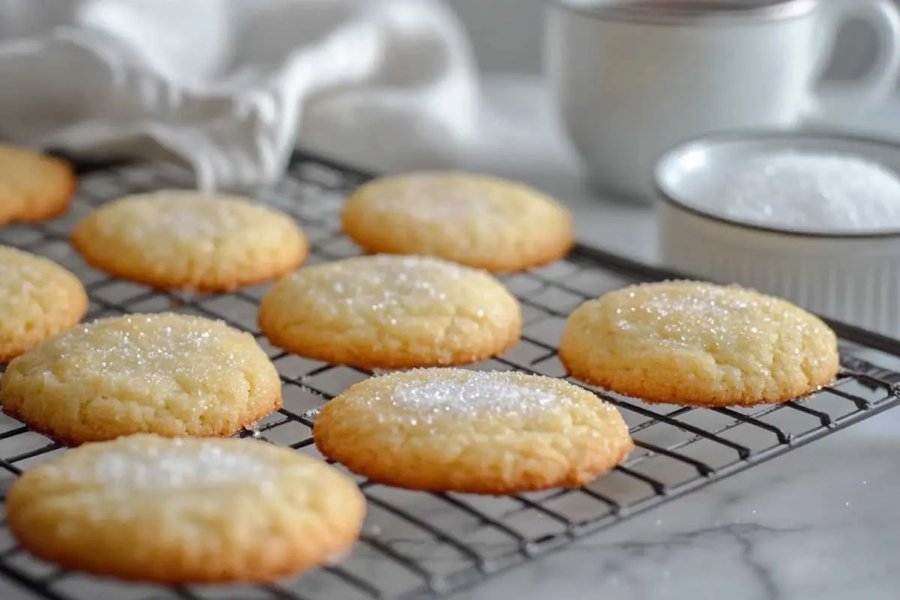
Operator: What is the longest dimension of the golden brown cookie at (184, 510) (inches)?
Robot: 2.8 inches
